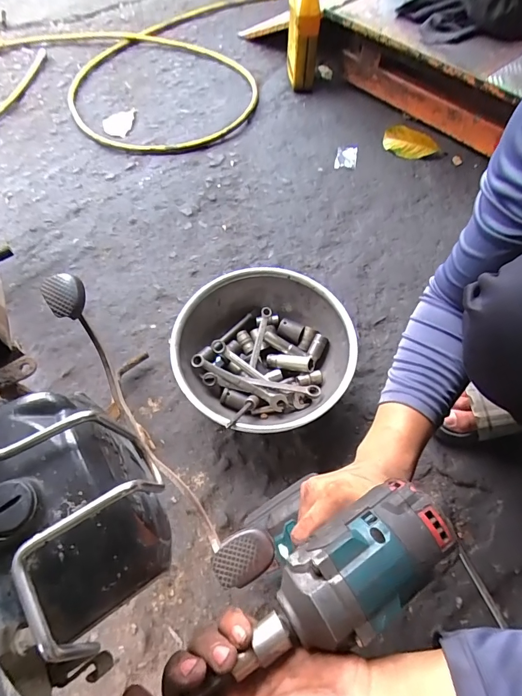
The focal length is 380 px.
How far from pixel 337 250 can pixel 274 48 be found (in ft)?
2.641

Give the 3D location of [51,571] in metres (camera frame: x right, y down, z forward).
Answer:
(-0.098, 0.105, 0.178)

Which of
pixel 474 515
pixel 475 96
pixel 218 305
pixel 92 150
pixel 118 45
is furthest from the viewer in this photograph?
pixel 118 45

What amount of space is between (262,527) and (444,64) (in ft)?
2.858

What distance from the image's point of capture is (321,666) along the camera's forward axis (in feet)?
0.726

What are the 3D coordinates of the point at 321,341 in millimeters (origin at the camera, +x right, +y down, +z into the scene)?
(96, -10, 600)

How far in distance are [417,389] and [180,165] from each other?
76.6cm

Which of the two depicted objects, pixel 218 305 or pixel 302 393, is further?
pixel 218 305

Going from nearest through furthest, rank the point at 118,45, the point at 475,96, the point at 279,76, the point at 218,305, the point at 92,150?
the point at 218,305, the point at 475,96, the point at 92,150, the point at 279,76, the point at 118,45

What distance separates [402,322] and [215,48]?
105.9cm

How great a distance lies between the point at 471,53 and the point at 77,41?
45.74 inches

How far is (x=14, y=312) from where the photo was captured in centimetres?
69.7

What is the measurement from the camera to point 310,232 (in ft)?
2.525

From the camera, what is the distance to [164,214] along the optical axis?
805mm

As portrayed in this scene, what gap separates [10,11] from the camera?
4.770 ft

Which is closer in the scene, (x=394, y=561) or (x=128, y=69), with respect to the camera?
(x=394, y=561)

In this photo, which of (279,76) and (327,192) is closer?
(327,192)

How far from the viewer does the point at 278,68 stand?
107.0 centimetres

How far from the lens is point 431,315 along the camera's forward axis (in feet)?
1.360

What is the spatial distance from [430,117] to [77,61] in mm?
1024

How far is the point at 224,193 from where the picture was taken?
2.752ft

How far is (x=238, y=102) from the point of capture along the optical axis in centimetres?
97.6

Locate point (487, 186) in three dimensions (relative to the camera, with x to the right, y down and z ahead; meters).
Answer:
(0.188, -0.134, 0.314)
